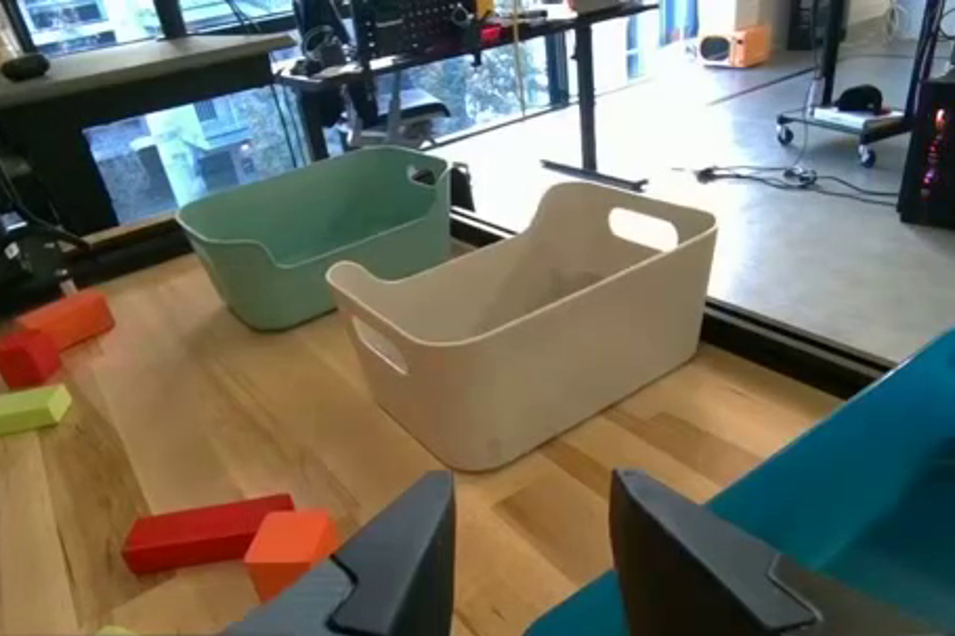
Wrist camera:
(1) In the camera image, which way should you not move to go from the yellow-green block at (26, 410) toward the orange block at (296, 542), right or left?
(a) right
(b) left
Solution: b
(2) To approach the yellow-green block at (26, 410) from the side away from the red block at (198, 536), do I come in from the left or right, in the camera view?
(a) right
(b) left
Solution: b
(3) Starting at the camera, which would the arm touch after the shorter straight move, the orange block at (296, 542) or the yellow-green block at (26, 410)?
(a) the yellow-green block
(b) the orange block
Solution: b
(4) Starting from the centre of the picture, which direction leads away from the orange block at (296, 542), left or right?
(a) right
(b) left
Solution: a
(5) If objects were handed over in order from the top of the image to the bottom, which of the red block at (198, 536) or the yellow-green block at (26, 410) would be handed over first?
(a) the red block
(b) the yellow-green block
Solution: b
(6) Would a student be correct in claiming the camera is closer to the yellow-green block at (26, 410) than to the orange block at (296, 542)?
(a) yes
(b) no
Solution: b
